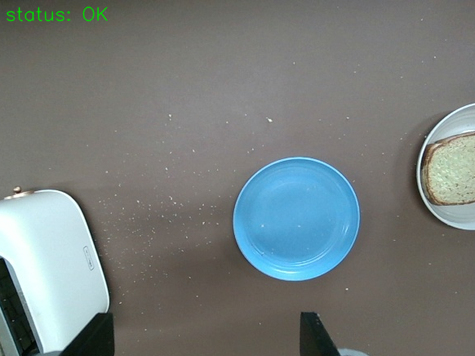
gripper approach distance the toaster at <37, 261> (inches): 7.9
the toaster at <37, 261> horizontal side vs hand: left
